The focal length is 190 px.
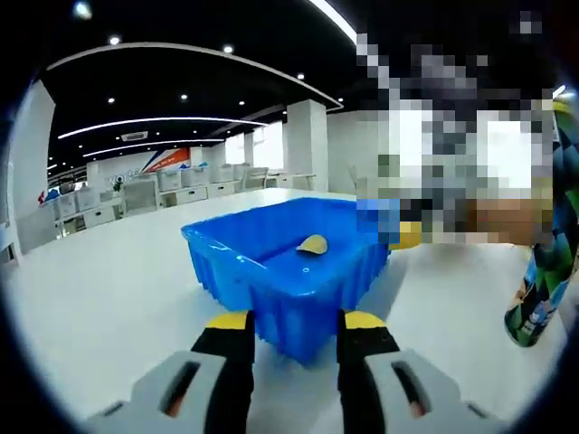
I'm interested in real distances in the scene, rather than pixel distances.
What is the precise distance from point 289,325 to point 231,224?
165 millimetres

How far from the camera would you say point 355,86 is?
10.460ft

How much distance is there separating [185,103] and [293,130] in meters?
2.72

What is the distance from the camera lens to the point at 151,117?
3.12 metres

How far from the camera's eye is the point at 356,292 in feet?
0.46

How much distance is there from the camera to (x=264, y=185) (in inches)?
111.14

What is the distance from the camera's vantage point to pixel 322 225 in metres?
0.31

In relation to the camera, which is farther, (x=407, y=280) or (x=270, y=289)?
(x=407, y=280)

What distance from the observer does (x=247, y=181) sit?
8.432 ft

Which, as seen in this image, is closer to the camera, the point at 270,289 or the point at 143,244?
the point at 270,289

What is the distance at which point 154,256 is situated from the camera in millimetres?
266

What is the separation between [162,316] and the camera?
0.14m

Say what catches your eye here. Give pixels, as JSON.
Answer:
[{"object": "blue plastic box", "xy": [288, 271]}, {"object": "white table", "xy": [100, 298]}]

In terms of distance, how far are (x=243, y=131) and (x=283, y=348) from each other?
6718 millimetres

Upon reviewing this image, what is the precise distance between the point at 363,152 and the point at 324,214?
450.1cm

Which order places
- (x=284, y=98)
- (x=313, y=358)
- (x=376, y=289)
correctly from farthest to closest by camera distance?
(x=284, y=98)
(x=376, y=289)
(x=313, y=358)

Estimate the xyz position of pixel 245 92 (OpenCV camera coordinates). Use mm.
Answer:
(-1109, -2833, 3436)

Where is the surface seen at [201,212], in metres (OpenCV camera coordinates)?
(-0.317, -0.026, 0.587)
